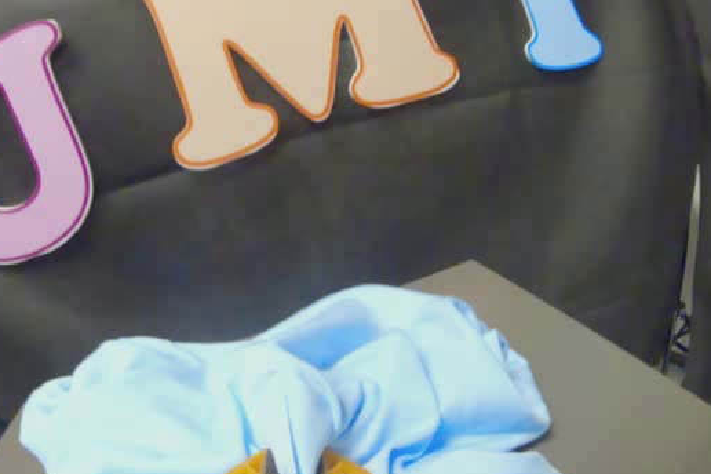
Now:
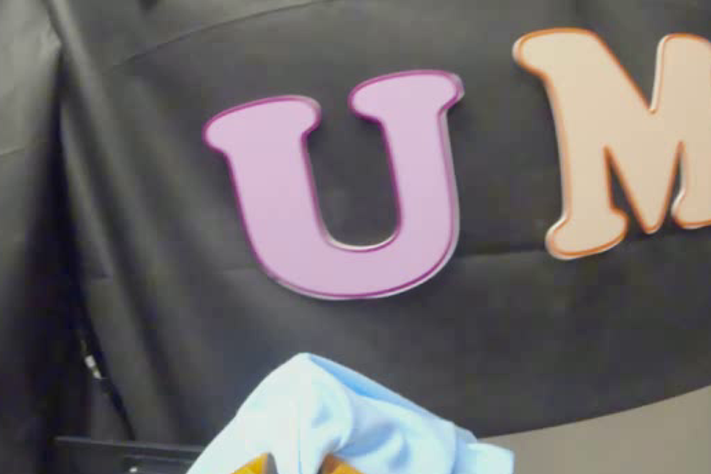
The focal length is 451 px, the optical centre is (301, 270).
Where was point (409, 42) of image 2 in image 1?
[23, 2]
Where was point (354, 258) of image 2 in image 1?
[15, 218]
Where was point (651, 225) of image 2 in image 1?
[317, 112]
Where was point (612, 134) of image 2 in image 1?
[233, 26]
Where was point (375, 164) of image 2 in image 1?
[7, 124]
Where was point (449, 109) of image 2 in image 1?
[53, 53]
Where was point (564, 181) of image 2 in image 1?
[179, 87]
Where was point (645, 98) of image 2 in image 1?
out of view
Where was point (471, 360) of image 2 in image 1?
[160, 301]
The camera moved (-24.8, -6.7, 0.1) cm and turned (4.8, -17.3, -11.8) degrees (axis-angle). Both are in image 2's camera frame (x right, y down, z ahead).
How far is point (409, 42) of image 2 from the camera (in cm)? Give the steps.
Match in image 1: (23, 2)
Lens distortion: too large to triangulate
Depth: about 44.5 cm
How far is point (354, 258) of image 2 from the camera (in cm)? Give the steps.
Match in image 1: (15, 218)
Lens distortion: too large to triangulate
Depth: about 56.4 cm
